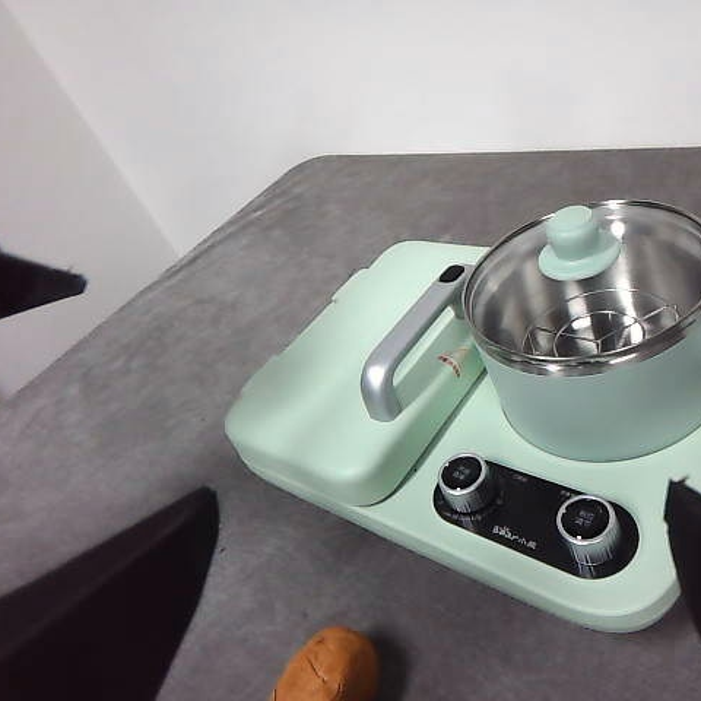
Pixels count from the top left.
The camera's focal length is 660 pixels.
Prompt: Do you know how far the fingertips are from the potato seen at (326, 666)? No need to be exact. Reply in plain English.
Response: Distance from the fingertips to the potato seen at (326, 666): 305 mm.

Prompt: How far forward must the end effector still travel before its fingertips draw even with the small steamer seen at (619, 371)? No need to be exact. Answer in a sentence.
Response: Moving straight along its axis, the tool tip reaches the level of the small steamer seen at (619, 371) after 226 mm.

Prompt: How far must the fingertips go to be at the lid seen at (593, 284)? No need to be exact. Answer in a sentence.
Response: From the end effector fingertips to the lid seen at (593, 284) it is 297 mm.

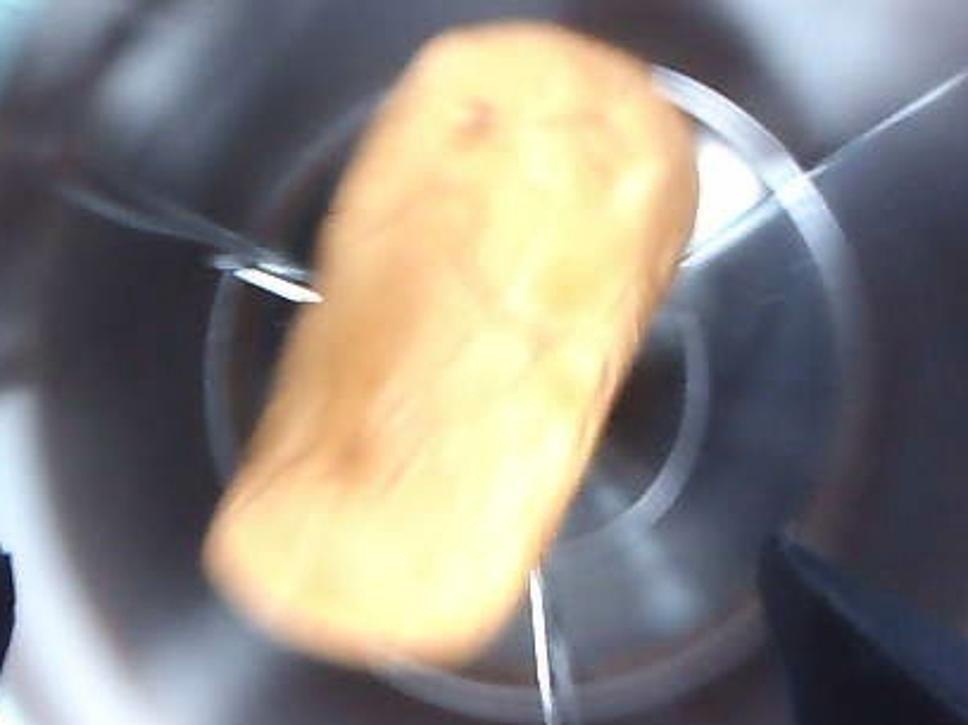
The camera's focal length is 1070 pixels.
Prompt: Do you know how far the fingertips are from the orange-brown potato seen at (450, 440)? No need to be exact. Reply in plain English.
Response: Distance from the fingertips to the orange-brown potato seen at (450, 440): 19 mm.

